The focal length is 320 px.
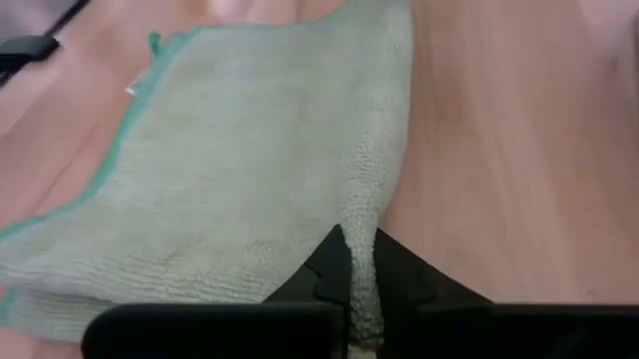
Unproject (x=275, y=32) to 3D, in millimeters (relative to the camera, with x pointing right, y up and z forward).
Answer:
(-32, 104, 225)

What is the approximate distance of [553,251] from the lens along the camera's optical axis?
0.125m

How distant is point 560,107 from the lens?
6.42 inches

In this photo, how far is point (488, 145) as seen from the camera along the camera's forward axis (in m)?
0.157

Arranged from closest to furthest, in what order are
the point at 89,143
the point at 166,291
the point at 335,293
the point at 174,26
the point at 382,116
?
the point at 335,293 → the point at 166,291 → the point at 382,116 → the point at 89,143 → the point at 174,26

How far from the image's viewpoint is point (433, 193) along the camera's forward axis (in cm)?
14.7

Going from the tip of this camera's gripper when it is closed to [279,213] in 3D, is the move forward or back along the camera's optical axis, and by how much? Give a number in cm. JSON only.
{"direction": "forward", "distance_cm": 3.6}

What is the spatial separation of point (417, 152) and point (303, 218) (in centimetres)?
6.7

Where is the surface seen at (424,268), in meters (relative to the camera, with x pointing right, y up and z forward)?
(0.023, -0.020, 0.072)

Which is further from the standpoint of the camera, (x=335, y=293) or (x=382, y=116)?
(x=382, y=116)

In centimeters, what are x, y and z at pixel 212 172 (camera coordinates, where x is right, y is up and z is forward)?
(-5.6, 0.4, 16.6)

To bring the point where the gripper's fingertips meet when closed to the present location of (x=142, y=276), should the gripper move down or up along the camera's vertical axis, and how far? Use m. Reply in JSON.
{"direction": "down", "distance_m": 0.022}

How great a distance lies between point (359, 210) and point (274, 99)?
105 mm

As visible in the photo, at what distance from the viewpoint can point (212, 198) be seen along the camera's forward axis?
15.6 cm

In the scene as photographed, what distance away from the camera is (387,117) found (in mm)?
150

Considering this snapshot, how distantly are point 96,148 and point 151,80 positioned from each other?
5.7 cm

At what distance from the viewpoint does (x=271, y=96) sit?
7.51 inches

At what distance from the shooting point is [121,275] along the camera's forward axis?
135 millimetres

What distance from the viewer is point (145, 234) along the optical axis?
0.149 m

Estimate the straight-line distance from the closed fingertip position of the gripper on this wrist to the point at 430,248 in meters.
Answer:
0.043

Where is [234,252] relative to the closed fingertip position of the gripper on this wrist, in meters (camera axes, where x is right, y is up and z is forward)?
(-0.048, -0.012, 0.028)

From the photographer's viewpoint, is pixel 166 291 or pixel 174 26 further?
pixel 174 26

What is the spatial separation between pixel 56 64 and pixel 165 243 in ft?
0.747

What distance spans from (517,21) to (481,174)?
127 millimetres

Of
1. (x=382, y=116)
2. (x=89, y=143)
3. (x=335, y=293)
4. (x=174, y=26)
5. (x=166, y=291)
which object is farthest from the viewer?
(x=174, y=26)

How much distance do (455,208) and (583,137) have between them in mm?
74

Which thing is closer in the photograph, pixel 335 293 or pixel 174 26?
pixel 335 293
